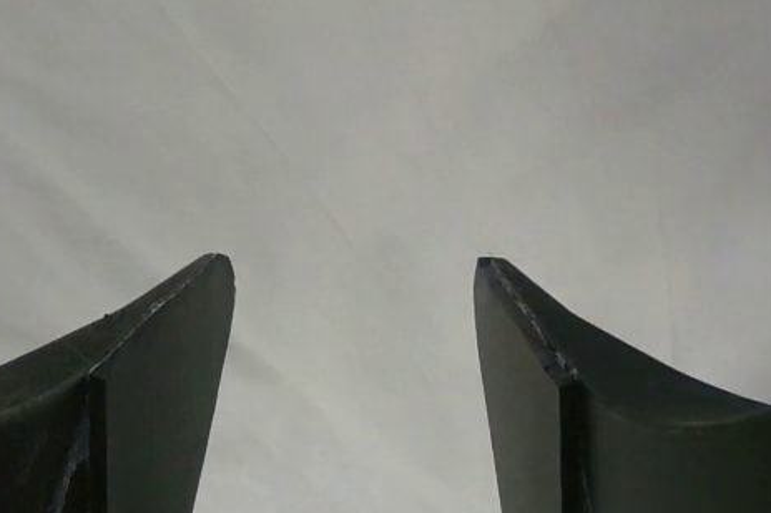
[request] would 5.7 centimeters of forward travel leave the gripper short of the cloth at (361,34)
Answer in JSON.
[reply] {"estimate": true}
